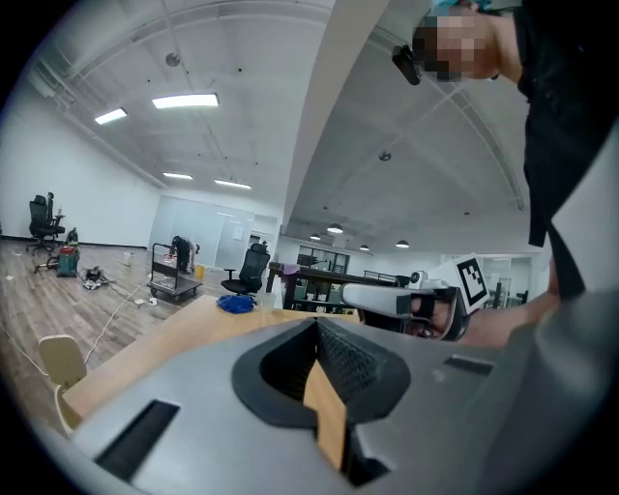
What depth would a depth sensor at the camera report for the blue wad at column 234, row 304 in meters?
0.65 m

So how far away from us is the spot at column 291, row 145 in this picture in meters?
3.32 m

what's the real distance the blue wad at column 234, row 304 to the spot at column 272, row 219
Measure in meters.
5.44 m

